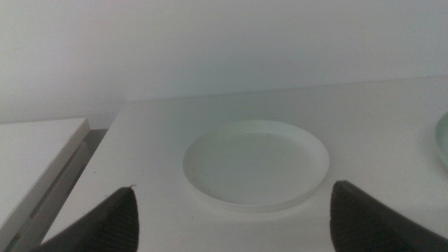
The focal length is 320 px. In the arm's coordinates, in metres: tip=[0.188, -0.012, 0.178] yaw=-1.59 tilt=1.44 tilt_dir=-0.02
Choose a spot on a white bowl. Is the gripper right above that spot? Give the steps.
White bowl: at (255, 163)
Going straight down, the gripper lands: below the image
Offset right in the image: about 0.029 m
Offset up in the image: about 0.248 m
Image right, in the arm's axes = (cos(yaw), sin(yaw)) = (cos(-1.59), sin(-1.59)) = (-0.019, -1.000)
Image up, in the arm's axes = (-sin(yaw), cos(yaw)) = (1.000, -0.019)
Move = offset right * image right + offset up * image up = 0.029 * (-0.019, -1.000) + 0.248 * (1.000, -0.019) = (0.247, -0.034) m
Target = tip + move = (0.188, -0.012) + (0.247, -0.034) = (0.435, -0.046) m
Distance to move = sqrt(0.247^2 + (-0.034)^2) = 0.249 m
Lined up (within 0.02 m)? 0.249 >= 0.02, so no
